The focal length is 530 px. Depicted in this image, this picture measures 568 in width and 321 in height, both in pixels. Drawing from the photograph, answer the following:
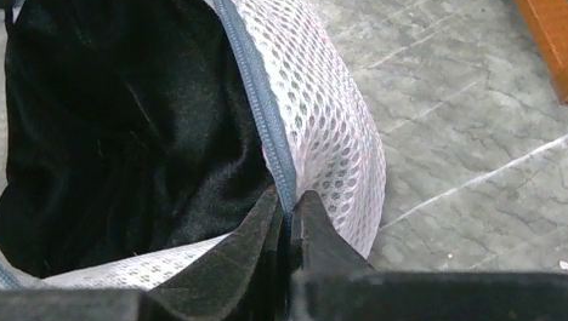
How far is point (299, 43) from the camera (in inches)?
5.95

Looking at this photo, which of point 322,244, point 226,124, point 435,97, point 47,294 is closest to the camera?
point 47,294

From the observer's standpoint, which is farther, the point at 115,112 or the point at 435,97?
the point at 435,97

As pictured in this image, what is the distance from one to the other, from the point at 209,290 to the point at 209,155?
11.6 centimetres

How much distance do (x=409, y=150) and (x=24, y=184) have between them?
163 millimetres

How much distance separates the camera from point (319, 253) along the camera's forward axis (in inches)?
3.68

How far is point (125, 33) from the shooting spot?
196 millimetres

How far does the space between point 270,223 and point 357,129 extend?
5.5 centimetres

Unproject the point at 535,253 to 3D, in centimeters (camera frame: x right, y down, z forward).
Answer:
(11.0, 4.1, 22.5)

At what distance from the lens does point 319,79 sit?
14.5 centimetres

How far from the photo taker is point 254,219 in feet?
0.376

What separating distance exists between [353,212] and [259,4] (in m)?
0.070

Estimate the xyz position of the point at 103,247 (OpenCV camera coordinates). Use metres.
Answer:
(-0.068, 0.033, 0.204)

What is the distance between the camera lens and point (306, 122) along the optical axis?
0.439 feet

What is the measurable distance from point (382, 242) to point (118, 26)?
145mm

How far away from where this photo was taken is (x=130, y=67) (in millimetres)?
198

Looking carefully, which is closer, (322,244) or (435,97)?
(322,244)

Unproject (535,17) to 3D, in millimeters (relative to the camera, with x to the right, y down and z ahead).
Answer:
(111, -63, 223)

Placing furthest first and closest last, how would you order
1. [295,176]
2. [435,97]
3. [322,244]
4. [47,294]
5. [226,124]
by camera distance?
[435,97] → [226,124] → [295,176] → [322,244] → [47,294]

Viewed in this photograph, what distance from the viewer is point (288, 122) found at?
0.430 feet

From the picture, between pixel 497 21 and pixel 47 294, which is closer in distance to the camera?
pixel 47 294

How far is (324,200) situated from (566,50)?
13.8 cm

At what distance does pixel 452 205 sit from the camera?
0.238m
